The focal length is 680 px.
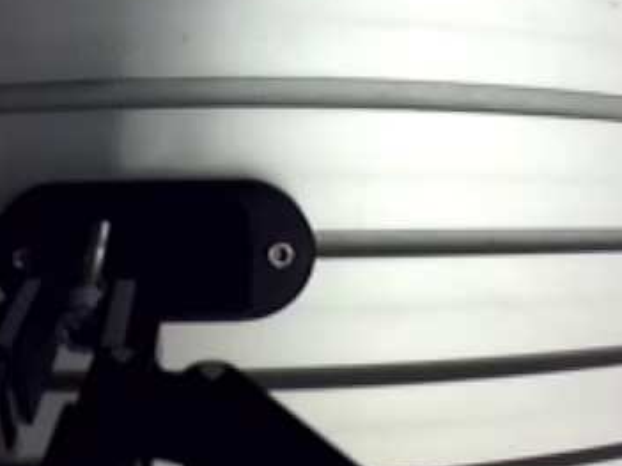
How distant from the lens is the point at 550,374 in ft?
0.850

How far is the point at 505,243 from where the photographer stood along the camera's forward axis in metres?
0.246

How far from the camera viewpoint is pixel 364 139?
219 mm

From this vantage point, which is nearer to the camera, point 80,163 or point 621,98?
point 80,163

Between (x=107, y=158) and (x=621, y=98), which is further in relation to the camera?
(x=621, y=98)

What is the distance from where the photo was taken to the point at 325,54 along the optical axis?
0.209 m

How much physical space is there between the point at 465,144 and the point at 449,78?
0.023 meters

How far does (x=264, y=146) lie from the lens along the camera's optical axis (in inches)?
8.44

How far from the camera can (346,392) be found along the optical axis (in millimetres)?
245

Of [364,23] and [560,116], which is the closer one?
[364,23]

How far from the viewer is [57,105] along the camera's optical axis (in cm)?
20.4

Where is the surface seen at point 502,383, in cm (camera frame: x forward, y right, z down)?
(25.6, 7.6, 5.8)

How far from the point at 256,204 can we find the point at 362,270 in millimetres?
47

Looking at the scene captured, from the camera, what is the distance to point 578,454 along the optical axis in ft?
0.926

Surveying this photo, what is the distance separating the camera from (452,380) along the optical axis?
0.253 metres

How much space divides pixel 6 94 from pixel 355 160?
116mm

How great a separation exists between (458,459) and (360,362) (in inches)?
2.62

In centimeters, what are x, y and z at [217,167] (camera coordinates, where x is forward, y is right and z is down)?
(21.4, -3.0, -2.1)

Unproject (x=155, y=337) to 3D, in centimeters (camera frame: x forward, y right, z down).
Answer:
(14.9, -3.5, 2.4)

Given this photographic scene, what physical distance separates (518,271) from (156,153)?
13.5 centimetres

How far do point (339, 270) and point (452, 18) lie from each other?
0.303 feet
